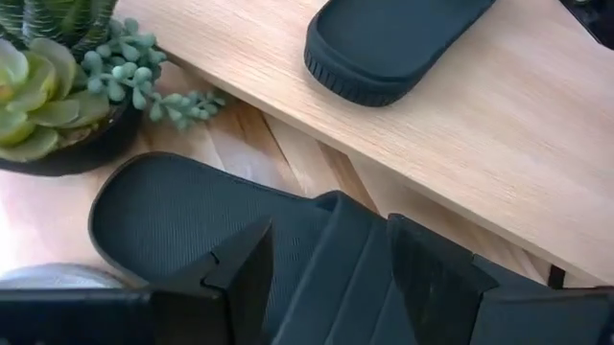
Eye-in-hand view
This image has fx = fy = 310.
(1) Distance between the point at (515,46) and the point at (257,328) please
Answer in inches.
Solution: approx. 10.9 in
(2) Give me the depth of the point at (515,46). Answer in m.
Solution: approx. 0.242 m
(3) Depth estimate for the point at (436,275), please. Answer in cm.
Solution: approx. 7.2 cm
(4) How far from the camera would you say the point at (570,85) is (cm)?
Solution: approx. 23.6 cm
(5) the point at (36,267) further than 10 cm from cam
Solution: yep
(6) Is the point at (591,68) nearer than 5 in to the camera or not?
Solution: nope
